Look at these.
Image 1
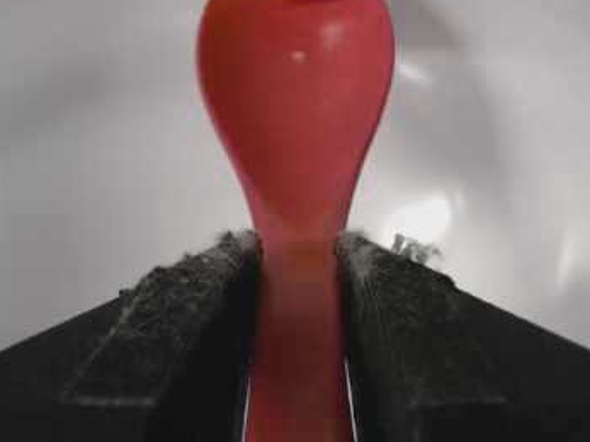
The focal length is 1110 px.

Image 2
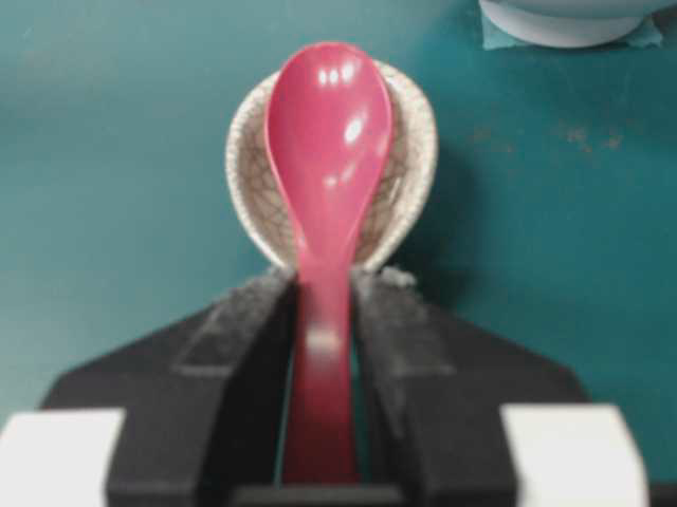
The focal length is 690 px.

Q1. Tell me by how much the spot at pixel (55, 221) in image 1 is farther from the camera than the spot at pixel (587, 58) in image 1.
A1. 1.4 inches.

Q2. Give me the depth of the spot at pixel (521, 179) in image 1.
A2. 9.1 inches.

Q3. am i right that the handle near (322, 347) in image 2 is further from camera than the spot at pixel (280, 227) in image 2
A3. No.

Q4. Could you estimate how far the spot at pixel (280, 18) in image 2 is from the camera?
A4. 11.3 inches.

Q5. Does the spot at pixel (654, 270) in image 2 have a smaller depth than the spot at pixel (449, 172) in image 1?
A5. Yes.

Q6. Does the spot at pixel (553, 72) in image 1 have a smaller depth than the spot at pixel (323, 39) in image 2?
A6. Yes.

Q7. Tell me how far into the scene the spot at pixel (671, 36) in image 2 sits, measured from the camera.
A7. 10.2 inches.

